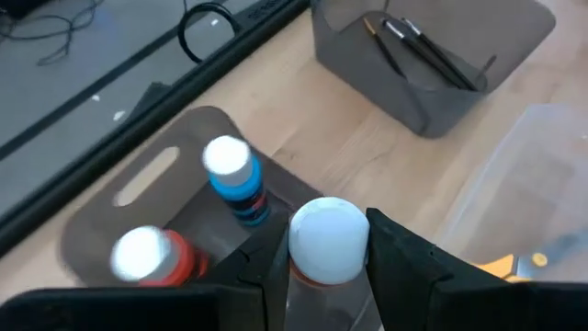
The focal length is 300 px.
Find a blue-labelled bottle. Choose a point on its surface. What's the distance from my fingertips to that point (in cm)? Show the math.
Where the fingertips would meet: at (324, 220), depth ≈ 11.0 cm
Blue-labelled bottle: at (230, 160), depth ≈ 17.7 cm
Ahead = object depth − fingertip depth = 17.7 − 11.0 = 6.7 cm
Right of the fingertips ≈ -5.0 cm
Down from the fingertips ≈ -2.4 cm
Straight-line distance = √(ahead² + right² + down²) = √(6.7² + (-5.0)² + (-2.4)²) = 8.7 cm
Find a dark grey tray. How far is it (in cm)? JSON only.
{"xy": [178, 205], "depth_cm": 26.7}
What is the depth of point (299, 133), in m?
0.31
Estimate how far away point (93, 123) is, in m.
1.37
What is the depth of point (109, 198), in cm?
20.5
